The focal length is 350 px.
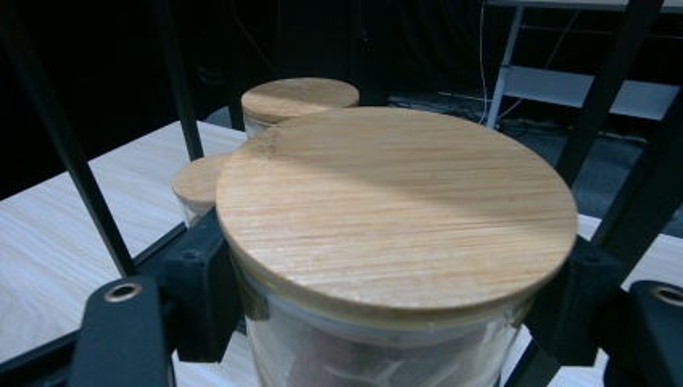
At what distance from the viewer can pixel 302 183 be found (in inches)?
2.87

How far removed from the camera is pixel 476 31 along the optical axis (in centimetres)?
179.9

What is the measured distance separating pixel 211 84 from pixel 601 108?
170.1 cm

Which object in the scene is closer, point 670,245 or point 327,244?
point 327,244

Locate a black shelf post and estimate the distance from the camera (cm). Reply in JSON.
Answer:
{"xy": [65, 137], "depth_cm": 21.9}

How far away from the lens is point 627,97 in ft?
5.016

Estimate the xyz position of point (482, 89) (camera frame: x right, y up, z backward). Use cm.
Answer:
(79.9, 58.9, -195.4)

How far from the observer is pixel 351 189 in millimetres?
72

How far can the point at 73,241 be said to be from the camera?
1.140 feet

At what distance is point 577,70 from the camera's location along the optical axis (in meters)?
1.652

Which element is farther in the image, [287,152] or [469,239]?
[287,152]

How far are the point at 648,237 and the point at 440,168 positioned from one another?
0.061 m

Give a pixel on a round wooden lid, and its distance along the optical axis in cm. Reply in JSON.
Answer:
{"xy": [395, 202], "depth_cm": 6.8}

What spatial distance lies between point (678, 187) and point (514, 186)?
0.145 feet

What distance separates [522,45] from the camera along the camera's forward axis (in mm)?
1670

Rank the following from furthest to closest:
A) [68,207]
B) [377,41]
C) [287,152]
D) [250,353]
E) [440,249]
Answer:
1. [377,41]
2. [68,207]
3. [250,353]
4. [287,152]
5. [440,249]

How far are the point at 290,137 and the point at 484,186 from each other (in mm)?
47

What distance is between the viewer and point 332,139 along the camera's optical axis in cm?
8.8

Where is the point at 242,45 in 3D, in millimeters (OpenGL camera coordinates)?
(-427, 649, -1523)
